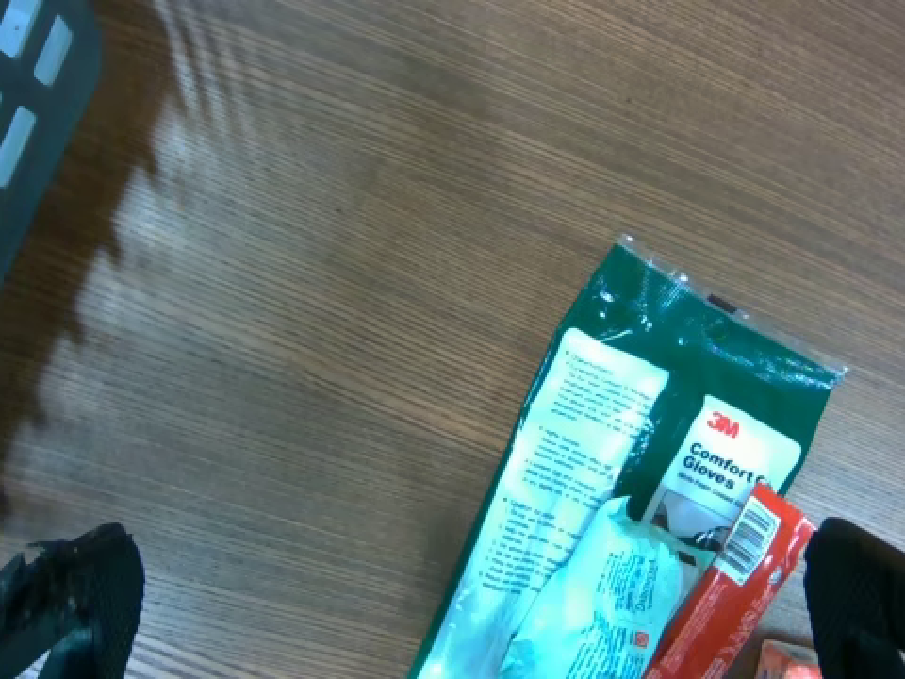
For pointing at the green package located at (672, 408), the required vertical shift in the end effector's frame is down.
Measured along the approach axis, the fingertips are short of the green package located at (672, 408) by 6 in.
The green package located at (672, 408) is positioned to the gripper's right.
